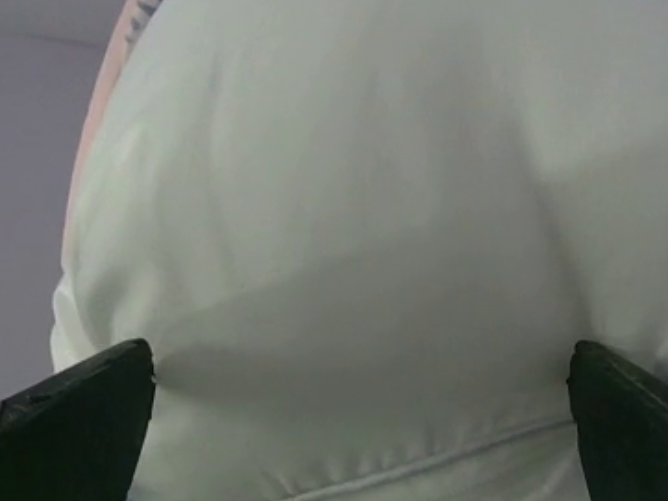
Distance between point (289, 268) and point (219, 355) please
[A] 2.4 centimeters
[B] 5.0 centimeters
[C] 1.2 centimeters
[A]
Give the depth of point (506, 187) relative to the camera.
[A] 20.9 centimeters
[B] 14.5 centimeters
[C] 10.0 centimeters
[B]
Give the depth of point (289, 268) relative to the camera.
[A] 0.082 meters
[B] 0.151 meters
[B]
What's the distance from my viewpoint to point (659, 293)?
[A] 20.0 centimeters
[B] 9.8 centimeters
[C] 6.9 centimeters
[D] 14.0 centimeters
[D]
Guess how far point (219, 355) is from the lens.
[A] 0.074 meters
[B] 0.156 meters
[B]
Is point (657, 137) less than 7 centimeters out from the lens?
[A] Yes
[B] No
[B]
